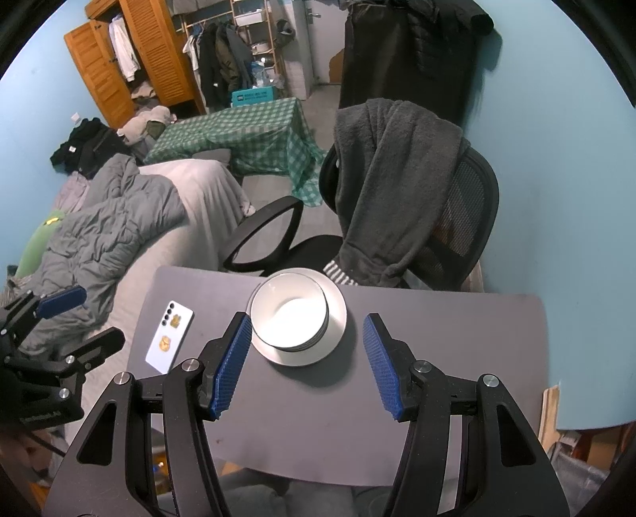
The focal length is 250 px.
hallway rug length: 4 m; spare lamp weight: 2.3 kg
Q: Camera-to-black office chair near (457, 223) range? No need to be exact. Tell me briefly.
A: Approximately 0.41 m.
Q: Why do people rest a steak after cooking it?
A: Resting lets the juices settle back into the meat so fewer run out when it's cut.
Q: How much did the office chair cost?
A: I can't tell what the chair cost from a photo.
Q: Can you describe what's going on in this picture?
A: Black gripper jaws with blue pads reach over a grey table holding a white bowl on a plate and a phone, with a black office chair, a bed and an open wooden wardrobe behind it in a blue-walled room.
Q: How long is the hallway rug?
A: 4 m
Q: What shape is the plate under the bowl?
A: The plate is round.
